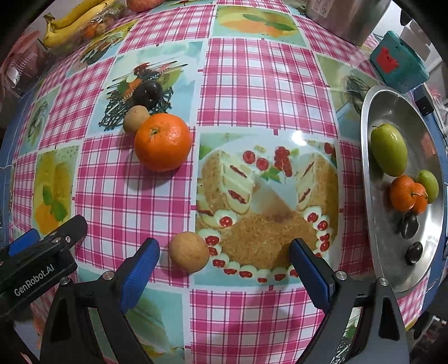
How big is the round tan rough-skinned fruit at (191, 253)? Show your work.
Physical span ≈ 2.6 cm
Endpoints: (172, 238), (206, 264)
Apparent span = sqrt((206 - 172)^2 + (264 - 238)^2) = 43 px
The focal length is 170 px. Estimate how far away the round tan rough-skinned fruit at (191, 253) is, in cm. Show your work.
Distance from the camera = focal length * physical span / apparent span = 170 * 2.6 / 43 = 10.3 cm
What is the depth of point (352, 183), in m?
0.119
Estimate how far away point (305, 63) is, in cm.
13.0
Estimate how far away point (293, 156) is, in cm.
12.2
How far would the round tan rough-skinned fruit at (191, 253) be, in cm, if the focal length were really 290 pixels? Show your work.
Distance from the camera = focal length * physical span / apparent span = 290 * 2.6 / 43 = 17.5 cm
